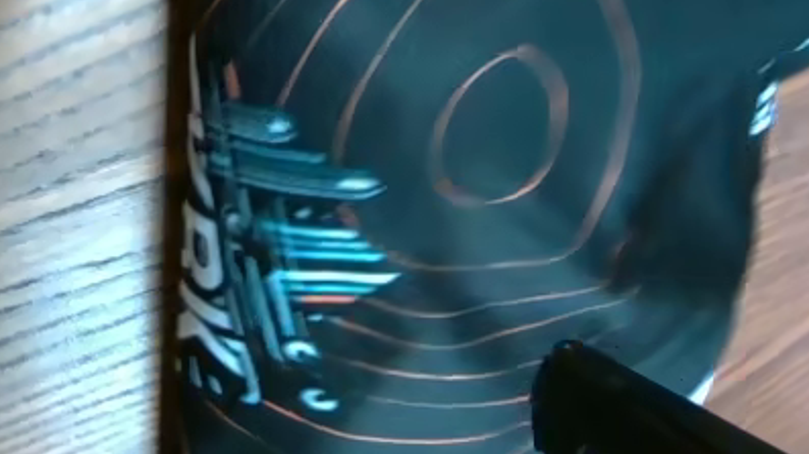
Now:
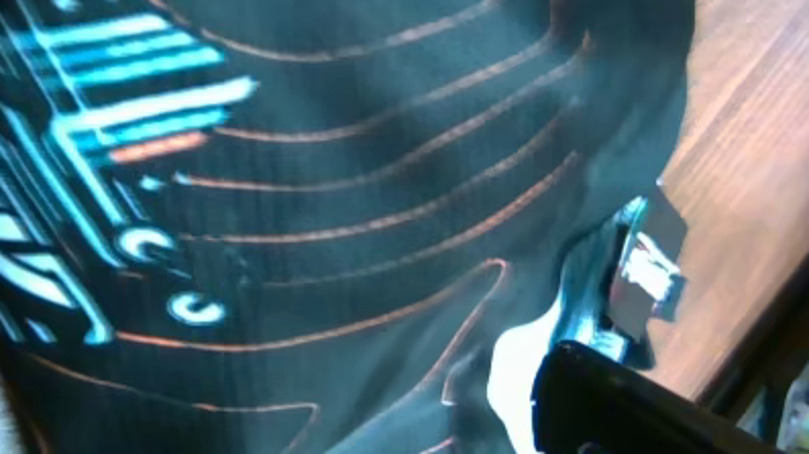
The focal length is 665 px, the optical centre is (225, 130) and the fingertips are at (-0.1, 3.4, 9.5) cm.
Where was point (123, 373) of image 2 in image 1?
[256, 426]
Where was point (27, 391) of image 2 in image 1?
[190, 419]
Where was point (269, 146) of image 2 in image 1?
[394, 314]
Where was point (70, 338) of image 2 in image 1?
[230, 394]
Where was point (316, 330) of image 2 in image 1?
[392, 436]
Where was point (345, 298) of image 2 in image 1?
[418, 420]
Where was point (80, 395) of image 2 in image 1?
[222, 433]
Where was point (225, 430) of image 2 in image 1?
out of view
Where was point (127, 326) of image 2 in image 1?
[270, 398]
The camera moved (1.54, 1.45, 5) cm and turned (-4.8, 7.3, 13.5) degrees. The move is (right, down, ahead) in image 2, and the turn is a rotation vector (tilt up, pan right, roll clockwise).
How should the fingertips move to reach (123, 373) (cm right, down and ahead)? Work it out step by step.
In image 1: (256, 426)
Lens distortion: small
With the camera's turn undone = (256, 426) rotated by (4.8, -7.3, -13.5) degrees = (232, 356)
Shift in x = 232 - 123 = 109 px
Pixels from centre = 232 - 225 = 7 px
Depth = (focal length * move right - pixels from centre * move ahead) / shift = (665 * 1.54 - 7 * 5) / 109 = (1024.1 - 35) / 109 = 989.1 / 109 = 9.1 cm
Right of the camera = (x - centre x) * depth / focal length = (123 - 225) * 9.1 / 665 = -1.4 cm
Down from the camera = (y - centre y) * depth / focal length = (373 - 130) * 9.1 / 665 = 3.3 cm
Offset = (right, down, depth) - fingertips = (-1.4, 3.3, 9.1) - (-0.1, 3.4, 9.5) = (-1.3, -0.1, -0.4) cm
Is that point where the fingertips would close? yes
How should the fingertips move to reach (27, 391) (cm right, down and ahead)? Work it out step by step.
In image 1: (190, 419)
Lens distortion: small
With the camera's turn undone = (190, 419) rotated by (4.8, -7.3, -13.5) degrees = (168, 367)
Shift in x = 168 - 27 = 141 px
Pixels from centre = 168 - 225 = -57 px
Depth = (focal length * move right - pixels from centre * move ahead) / shift = (665 * 1.54 - (-57) * 5) / 141 = (1024.1 - (-285)) / 141 = 1309.1 / 141 = 9.3 cm
Right of the camera = (x - centre x) * depth / focal length = (27 - 225) * 9.3 / 665 = -2.8 cm
Down from the camera = (y - centre y) * depth / focal length = (391 - 130) * 9.3 / 665 = 3.7 cm
Offset = (right, down, depth) - fingertips = (-2.8, 3.7, 9.3) - (-0.1, 3.4, 9.5) = (-2.7, 0.3, -0.2) cm
Is that point where the fingertips would close? maybe
